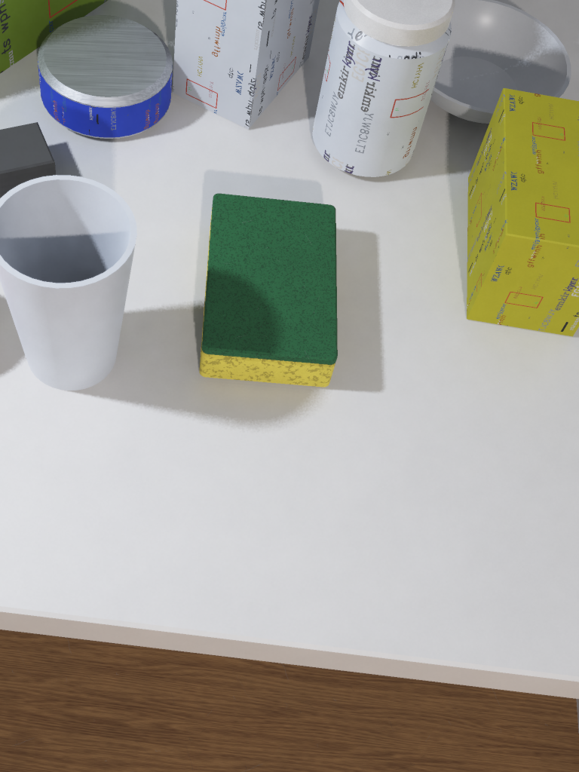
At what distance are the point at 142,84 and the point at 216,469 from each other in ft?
0.85

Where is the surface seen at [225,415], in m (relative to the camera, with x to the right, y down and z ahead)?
(-0.035, 0.016, 0.572)

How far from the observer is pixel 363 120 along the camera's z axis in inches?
25.06

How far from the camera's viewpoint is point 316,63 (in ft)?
2.42

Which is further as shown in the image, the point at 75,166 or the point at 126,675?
the point at 126,675

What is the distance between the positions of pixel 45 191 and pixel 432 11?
0.803ft

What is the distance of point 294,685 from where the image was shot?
1156 mm

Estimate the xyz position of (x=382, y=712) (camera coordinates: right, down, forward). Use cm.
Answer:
(10.3, 36.1, 115.3)

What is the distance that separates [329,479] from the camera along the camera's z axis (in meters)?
0.56

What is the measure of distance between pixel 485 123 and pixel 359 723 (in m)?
0.70

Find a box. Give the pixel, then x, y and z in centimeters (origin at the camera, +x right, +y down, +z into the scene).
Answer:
(525, 216), at (13.0, -9.3, 57.3)

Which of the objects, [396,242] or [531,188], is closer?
[531,188]

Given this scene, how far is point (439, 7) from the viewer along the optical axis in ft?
1.95

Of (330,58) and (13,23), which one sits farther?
(13,23)

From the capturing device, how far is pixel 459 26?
752mm

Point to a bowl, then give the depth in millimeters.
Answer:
[497, 59], 756 millimeters

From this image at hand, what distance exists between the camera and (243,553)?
530 mm

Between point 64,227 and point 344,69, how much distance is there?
200mm

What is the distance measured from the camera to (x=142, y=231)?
634mm
